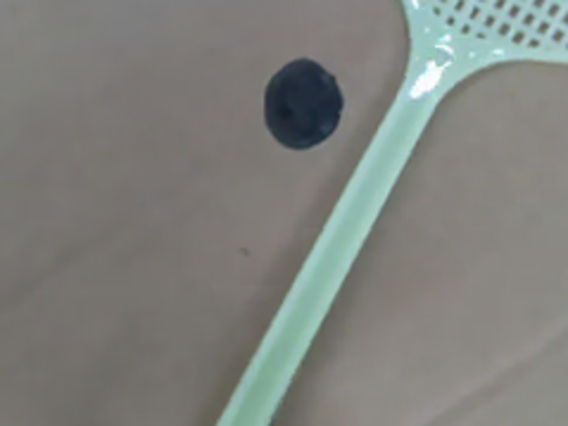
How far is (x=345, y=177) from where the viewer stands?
280mm

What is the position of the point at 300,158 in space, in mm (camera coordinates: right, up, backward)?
(4, 14, -279)

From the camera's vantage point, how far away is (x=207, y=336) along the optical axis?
279mm

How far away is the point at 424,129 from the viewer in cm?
28.1

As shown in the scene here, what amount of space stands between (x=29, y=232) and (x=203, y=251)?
0.149 ft

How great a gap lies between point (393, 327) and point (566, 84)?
0.077 m

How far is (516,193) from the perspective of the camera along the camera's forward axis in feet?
0.929

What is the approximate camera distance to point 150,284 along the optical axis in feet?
0.911

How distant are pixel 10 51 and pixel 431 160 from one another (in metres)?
0.112

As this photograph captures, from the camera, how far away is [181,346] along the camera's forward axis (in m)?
0.279

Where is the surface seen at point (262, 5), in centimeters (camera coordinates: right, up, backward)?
(-0.6, 5.3, -27.7)

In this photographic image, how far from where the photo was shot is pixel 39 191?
27.5cm

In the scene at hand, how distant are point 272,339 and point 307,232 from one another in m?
0.029

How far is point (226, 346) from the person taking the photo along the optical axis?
280 millimetres

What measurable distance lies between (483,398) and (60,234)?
4.66 inches

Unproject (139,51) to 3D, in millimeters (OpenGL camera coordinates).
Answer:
(-37, 42, -275)

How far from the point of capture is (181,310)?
279 millimetres

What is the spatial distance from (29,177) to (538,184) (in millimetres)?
132
